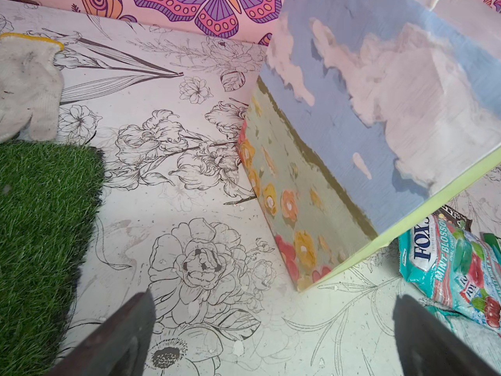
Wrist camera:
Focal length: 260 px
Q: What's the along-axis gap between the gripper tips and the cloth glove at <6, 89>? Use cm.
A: 27.4 cm
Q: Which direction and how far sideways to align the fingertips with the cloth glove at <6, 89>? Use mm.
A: 341 mm to the left
